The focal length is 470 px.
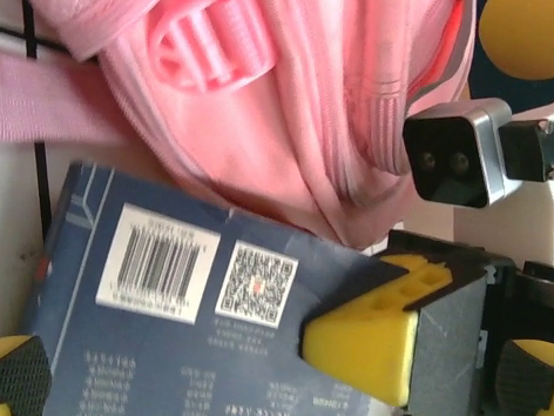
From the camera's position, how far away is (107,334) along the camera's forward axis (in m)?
0.136

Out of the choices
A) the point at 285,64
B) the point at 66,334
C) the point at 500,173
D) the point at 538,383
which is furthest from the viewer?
the point at 500,173

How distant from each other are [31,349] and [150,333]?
2.24 inches

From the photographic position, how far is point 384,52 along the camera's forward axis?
0.178 meters

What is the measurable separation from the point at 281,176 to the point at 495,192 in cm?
8.8

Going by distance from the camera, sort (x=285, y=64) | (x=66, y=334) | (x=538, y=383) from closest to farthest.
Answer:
1. (x=538, y=383)
2. (x=66, y=334)
3. (x=285, y=64)

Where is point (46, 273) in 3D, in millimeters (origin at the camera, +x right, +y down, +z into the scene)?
(-64, 18, 127)

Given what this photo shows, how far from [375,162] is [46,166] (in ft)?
0.452

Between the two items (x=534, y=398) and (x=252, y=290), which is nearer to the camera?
(x=534, y=398)

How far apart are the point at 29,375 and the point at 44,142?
0.289ft

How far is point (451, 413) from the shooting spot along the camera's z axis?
0.570 ft

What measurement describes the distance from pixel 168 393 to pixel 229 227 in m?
0.055

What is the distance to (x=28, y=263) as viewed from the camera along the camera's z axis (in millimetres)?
142

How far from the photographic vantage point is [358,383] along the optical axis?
0.165 m

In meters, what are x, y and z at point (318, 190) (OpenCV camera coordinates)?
(0.018, -0.007, 0.199)

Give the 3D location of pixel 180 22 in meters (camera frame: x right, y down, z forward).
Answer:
(-0.029, -0.056, 0.137)

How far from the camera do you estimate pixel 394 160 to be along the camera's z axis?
21.3 cm

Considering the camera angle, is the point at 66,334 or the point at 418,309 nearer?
the point at 66,334

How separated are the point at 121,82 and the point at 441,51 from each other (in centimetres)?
20.5

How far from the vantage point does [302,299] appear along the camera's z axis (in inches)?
6.76

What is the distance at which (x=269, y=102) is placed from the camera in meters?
0.172

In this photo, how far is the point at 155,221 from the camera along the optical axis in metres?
0.144
